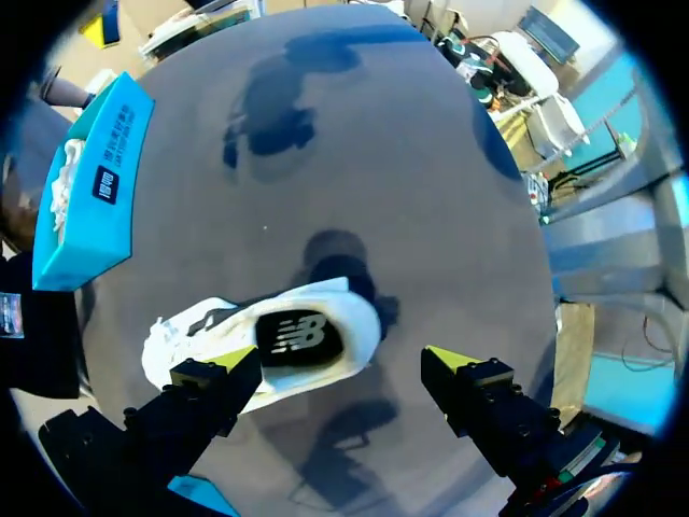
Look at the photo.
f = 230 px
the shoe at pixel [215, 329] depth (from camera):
0.150 metres
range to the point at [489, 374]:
0.061 metres
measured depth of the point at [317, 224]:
0.254 metres
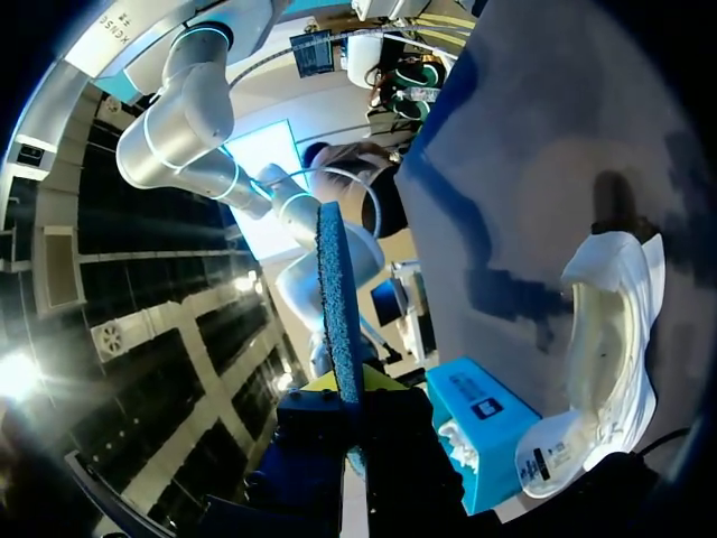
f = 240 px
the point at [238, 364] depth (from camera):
4.719 metres
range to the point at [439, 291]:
0.763 metres
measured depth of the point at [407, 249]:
2.263 metres
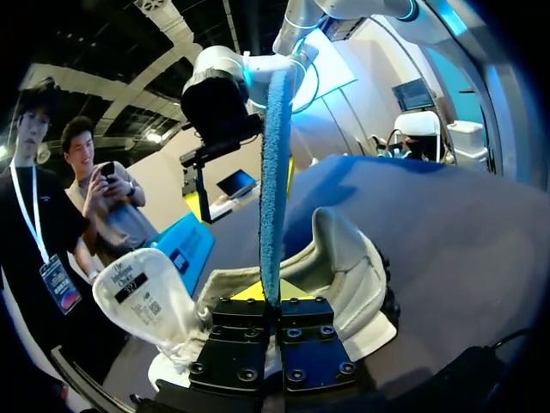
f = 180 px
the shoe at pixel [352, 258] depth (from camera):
0.107 metres
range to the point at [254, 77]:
0.273 metres
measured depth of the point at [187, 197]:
0.179 metres
